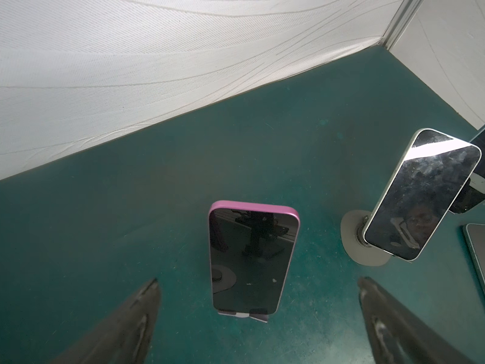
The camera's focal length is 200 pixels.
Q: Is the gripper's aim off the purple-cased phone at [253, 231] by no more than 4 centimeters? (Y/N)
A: Y.
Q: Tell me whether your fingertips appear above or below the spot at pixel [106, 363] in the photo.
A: Above.
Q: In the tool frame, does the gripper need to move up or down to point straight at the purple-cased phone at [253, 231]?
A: Down.
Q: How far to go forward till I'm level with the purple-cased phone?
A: 6.3 centimeters.
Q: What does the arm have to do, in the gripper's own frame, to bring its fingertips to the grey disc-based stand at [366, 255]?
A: Right 16.5 centimeters, down 15.6 centimeters and forward 16.6 centimeters.
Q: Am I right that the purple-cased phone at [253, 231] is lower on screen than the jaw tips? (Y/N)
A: N.
